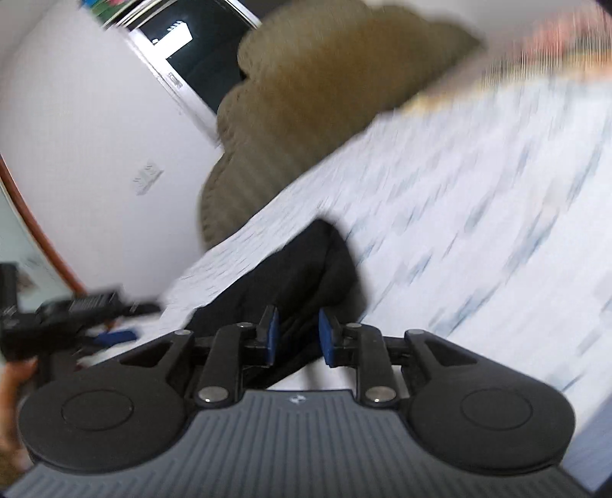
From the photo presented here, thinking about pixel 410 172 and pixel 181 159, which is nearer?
pixel 410 172

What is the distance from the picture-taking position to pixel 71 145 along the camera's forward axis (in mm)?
1103

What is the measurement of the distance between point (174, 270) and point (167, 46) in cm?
116.9

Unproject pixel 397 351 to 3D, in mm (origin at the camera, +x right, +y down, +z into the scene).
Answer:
(31, 32, 84)

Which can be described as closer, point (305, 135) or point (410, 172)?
point (410, 172)

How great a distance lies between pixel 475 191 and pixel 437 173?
0.237ft

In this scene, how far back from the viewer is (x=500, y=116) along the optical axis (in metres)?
0.231

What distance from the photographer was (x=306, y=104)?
112.4 cm

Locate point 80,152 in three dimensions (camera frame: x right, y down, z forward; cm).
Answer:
(-118.5, -52.3, 112.2)

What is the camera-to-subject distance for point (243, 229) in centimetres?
80.4

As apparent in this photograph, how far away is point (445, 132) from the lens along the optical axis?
0.315 m

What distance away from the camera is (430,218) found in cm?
19.3

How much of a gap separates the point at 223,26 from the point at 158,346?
158.0cm

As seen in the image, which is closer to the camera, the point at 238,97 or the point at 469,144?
the point at 469,144

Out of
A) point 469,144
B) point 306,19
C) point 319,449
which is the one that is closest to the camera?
point 319,449

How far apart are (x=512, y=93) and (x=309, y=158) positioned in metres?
0.981

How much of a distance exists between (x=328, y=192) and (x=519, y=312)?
416 millimetres

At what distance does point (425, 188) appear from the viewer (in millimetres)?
235

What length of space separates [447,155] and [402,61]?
4.001 feet

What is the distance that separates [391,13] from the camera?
41.07 inches

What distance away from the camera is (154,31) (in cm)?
101.8

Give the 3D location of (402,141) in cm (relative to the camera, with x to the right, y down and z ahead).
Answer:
(16.6, -17.9, 42.8)

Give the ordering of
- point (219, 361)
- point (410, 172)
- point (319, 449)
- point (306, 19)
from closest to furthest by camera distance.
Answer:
point (319, 449) < point (219, 361) < point (410, 172) < point (306, 19)
